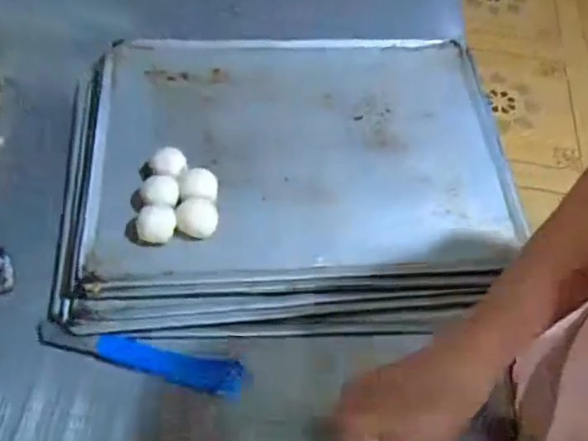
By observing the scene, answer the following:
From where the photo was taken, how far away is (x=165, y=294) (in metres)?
0.526

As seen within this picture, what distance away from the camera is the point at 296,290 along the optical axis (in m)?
0.538

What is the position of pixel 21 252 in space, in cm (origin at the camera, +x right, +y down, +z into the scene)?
(-28.0, 3.3, 57.1)

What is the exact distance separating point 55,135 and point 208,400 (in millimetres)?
365

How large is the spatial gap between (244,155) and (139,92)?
154 millimetres

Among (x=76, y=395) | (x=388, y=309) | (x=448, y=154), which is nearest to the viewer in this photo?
(x=76, y=395)

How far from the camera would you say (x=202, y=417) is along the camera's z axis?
49.3 cm

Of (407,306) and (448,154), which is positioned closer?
(407,306)

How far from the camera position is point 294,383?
0.517m

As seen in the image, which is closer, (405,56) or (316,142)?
(316,142)

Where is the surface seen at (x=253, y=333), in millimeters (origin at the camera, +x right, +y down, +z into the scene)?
(-38, 107, 528)

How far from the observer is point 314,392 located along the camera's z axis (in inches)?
20.31

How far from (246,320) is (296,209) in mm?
128

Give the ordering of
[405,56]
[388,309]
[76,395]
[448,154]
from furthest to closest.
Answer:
[405,56]
[448,154]
[388,309]
[76,395]

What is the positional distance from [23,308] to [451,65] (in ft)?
1.831

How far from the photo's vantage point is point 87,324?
0.515 m

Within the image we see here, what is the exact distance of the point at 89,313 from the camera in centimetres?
51.6

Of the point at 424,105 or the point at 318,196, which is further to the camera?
the point at 424,105

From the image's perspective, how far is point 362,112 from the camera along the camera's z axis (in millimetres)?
652

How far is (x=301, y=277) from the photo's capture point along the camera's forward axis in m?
0.542

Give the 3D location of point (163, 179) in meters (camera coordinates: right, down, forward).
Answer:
(-0.133, -0.041, 0.562)

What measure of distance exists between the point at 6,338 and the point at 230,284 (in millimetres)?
212

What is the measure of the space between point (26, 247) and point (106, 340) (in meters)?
0.148
